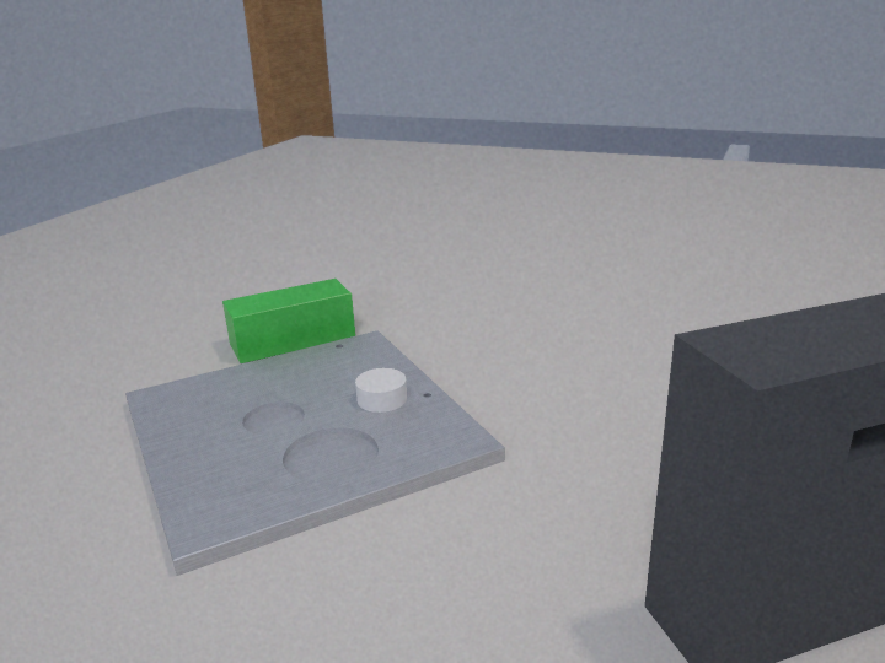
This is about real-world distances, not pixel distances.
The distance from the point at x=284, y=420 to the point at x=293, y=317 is 97 mm.
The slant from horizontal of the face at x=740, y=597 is 90°.
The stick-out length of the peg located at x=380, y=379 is 12 mm.
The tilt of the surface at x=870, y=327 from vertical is 90°.
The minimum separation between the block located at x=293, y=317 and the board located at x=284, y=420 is 14 mm.
